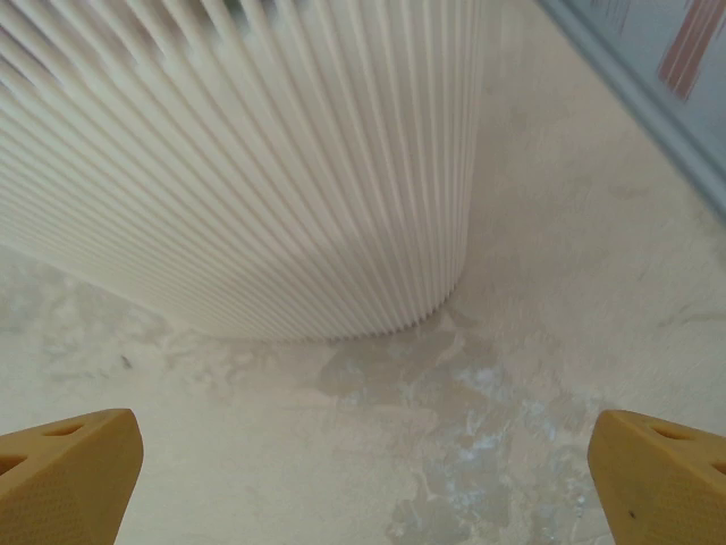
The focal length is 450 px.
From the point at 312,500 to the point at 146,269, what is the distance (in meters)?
0.141

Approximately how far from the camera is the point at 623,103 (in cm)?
29.6

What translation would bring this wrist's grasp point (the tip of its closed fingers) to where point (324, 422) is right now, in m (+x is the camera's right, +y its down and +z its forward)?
(-0.020, 0.049, 0.149)

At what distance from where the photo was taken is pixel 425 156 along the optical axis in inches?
5.66

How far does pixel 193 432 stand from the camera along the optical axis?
0.844 ft

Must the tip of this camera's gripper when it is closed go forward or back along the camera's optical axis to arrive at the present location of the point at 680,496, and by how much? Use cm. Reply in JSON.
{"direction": "back", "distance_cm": 2.5}

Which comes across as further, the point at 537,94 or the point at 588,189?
the point at 537,94

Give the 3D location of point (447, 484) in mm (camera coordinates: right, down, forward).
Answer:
(42, 104, 216)

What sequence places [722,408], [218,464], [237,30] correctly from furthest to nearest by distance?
1. [218,464]
2. [722,408]
3. [237,30]

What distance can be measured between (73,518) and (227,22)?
0.324ft

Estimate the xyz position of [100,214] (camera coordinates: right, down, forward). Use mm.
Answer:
(-82, -17, 139)

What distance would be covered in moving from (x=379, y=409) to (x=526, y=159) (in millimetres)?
184

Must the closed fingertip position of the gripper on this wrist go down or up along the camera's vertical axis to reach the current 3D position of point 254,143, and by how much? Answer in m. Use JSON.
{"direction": "up", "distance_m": 0.068}

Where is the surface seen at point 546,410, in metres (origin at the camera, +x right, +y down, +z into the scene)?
(0.092, 0.070, 0.221)

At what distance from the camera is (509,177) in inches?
11.32

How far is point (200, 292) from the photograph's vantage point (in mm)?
198

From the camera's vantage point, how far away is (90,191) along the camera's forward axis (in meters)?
0.129

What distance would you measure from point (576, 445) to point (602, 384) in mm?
33

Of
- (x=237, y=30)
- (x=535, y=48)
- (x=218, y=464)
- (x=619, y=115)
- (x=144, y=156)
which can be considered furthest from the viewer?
(x=535, y=48)

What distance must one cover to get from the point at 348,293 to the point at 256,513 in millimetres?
128

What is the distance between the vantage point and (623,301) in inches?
9.30

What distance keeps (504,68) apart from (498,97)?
0.029 meters

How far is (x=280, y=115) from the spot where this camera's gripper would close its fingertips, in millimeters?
79

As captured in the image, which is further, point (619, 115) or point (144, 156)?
point (619, 115)

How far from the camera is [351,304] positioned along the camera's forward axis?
8.45 inches

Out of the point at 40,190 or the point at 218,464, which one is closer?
the point at 40,190

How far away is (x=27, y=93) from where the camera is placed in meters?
0.102
